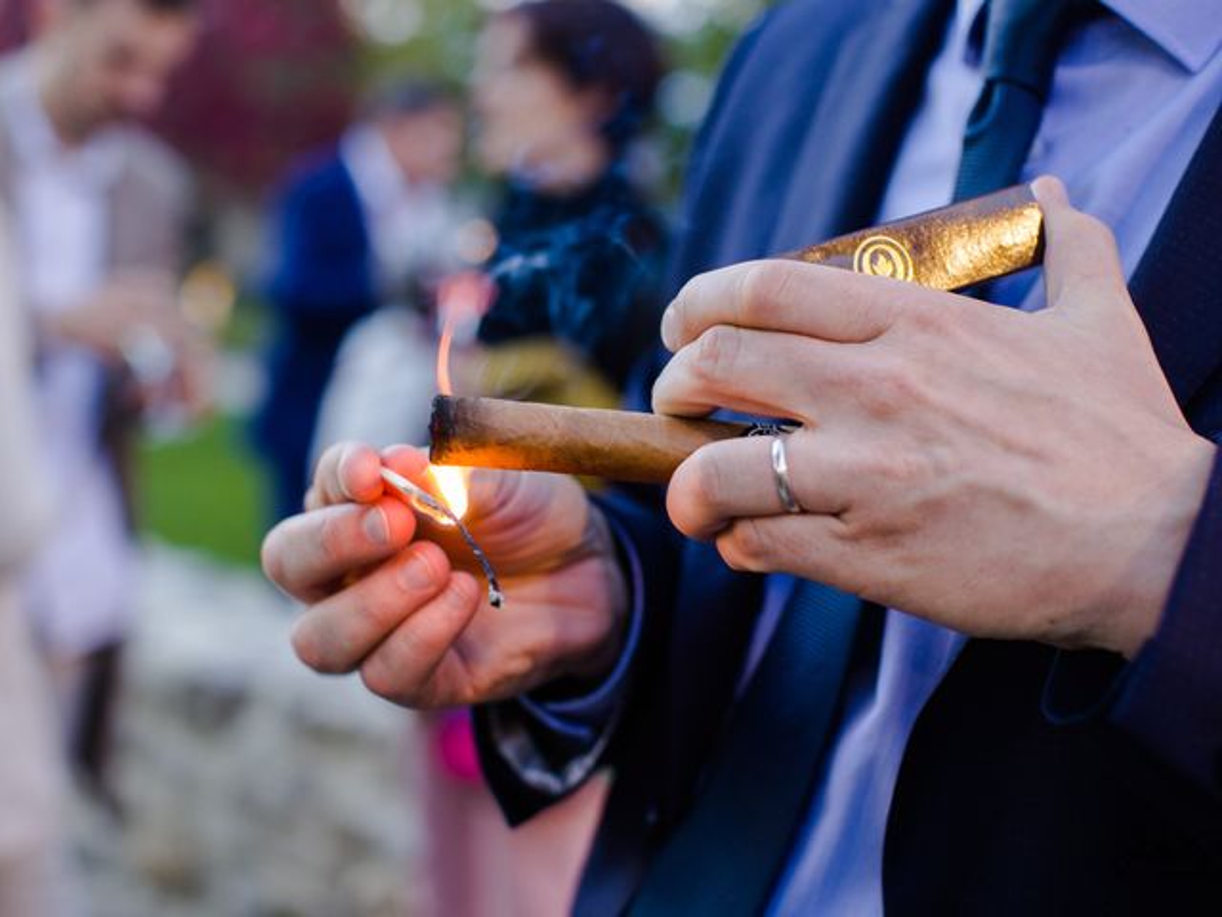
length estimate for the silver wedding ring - 2.0 cm
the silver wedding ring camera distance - 46.4 cm
